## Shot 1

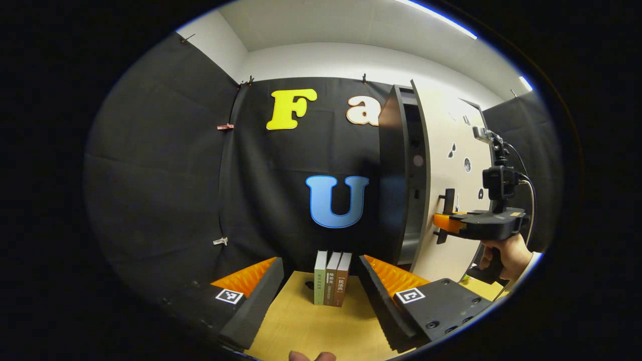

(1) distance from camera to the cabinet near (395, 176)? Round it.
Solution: 47 centimetres
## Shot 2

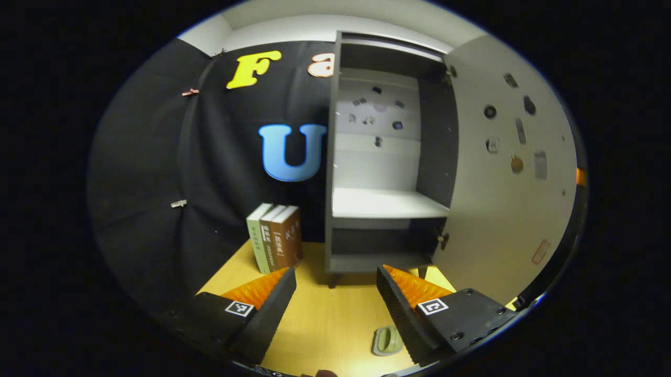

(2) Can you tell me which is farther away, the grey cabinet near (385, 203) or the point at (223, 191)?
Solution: the point at (223, 191)
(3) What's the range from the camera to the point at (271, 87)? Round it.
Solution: 67 centimetres
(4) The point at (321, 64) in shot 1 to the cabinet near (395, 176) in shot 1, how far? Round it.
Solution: 104 centimetres
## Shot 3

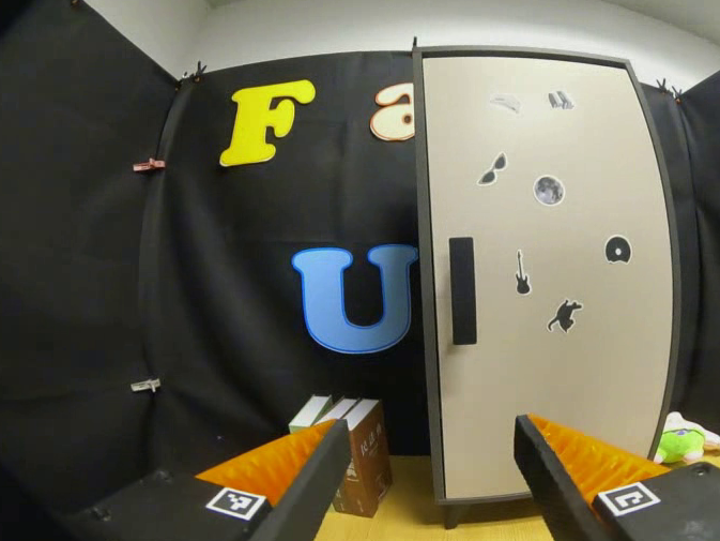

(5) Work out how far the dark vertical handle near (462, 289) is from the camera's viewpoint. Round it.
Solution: 39 centimetres
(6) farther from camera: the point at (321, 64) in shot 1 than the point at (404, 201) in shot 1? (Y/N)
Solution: Y
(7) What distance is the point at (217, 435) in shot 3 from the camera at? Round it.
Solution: 87 centimetres
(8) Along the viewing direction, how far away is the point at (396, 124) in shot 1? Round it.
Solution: 43 centimetres
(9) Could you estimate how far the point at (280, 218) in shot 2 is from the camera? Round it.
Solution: 50 centimetres
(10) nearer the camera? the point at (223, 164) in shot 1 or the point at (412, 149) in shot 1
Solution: the point at (412, 149) in shot 1
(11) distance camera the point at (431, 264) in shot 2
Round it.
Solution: 42 centimetres
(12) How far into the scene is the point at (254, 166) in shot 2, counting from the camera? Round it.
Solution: 76 centimetres
